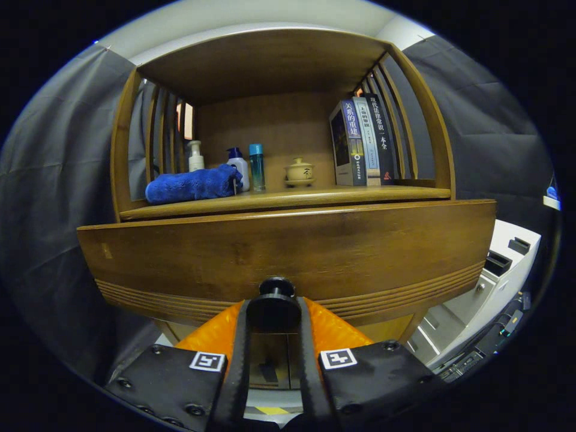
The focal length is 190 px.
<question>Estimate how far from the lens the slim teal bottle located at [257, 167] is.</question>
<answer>Roughly 520 millimeters from the viewpoint.</answer>
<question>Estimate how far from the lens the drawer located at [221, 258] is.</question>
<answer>Roughly 161 millimeters from the viewpoint.</answer>
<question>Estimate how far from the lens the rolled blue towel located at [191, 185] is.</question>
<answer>Roughly 312 millimeters from the viewpoint.</answer>
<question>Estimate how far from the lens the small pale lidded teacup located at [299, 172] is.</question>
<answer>Roughly 510 millimeters from the viewpoint.</answer>
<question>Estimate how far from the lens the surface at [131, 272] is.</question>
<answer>Roughly 169 millimeters from the viewpoint.</answer>
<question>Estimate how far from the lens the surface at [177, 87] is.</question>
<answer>Roughly 342 millimeters from the viewpoint.</answer>
